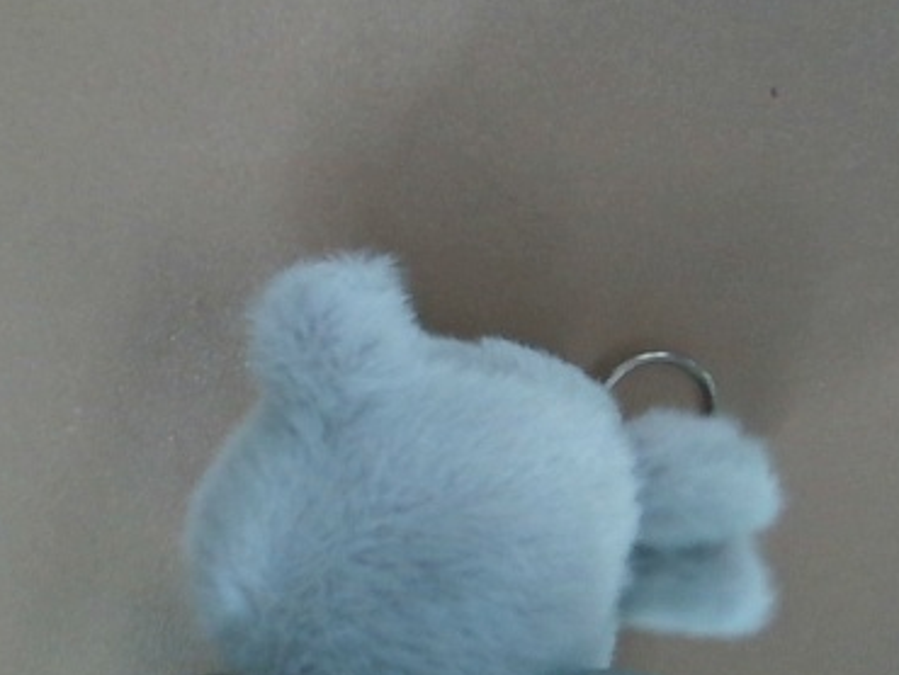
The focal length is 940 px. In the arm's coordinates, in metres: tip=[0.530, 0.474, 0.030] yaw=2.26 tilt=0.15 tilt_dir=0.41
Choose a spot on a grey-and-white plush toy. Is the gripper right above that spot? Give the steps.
Grey-and-white plush toy: at (433, 525)
Going straight down, the gripper lands at: (436, 533)
Gap right in the image ≈ 0.006 m
Gap up in the image ≈ 0.038 m
Image right, in the arm's axes = (cos(yaw), sin(yaw)) = (cos(2.26), sin(2.26)) = (-0.636, 0.772)
Image up, in the arm's axes = (-sin(yaw), cos(yaw)) = (-0.772, -0.636)
Move = gap right · image right + gap up · image up = 0.006 · (-0.636, 0.772) + 0.038 · (-0.772, -0.636) = (-0.033, -0.020) m
Target = tip + move = (0.530, 0.474) + (-0.033, -0.020) = (0.497, 0.454) m
Length of the move = √((-0.033)² + (-0.020)²) = 0.039 m
Lined up (within 0.02 m)? 0.039 ≥ 0.02, so no
